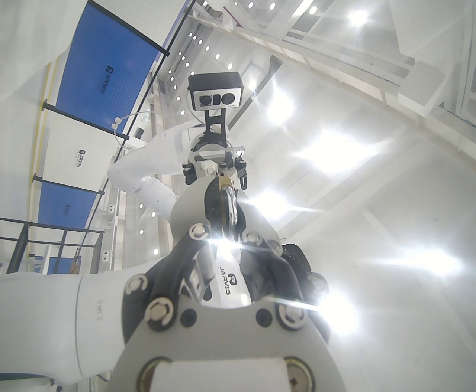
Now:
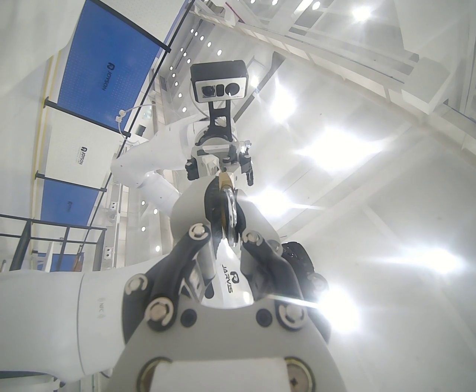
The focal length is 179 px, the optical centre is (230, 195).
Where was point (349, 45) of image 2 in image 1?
[345, 49]
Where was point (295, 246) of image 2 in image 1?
[292, 248]
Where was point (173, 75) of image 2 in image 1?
[171, 78]
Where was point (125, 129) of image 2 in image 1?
[124, 132]
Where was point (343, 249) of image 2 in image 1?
[341, 251]
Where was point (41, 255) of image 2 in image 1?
[38, 259]
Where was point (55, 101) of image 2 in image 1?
[54, 104]
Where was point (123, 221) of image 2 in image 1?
[121, 224]
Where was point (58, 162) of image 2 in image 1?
[55, 164]
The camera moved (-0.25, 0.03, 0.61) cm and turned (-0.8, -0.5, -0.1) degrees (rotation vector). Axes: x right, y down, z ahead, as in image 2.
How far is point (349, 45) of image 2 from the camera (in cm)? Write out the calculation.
In image 1: (345, 49)
Lens distortion: too large to triangulate
Depth by eye ≈ 369.8 cm
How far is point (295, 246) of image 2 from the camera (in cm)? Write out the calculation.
In image 1: (292, 248)
Lens distortion: small
Without the rotation = (292, 248) rotated by (0.8, 0.5, 0.1) degrees = (293, 246)
Parallax in x = 293 − 295 = -2 px, too small to triangulate
Depth by eye ≈ 67.3 cm
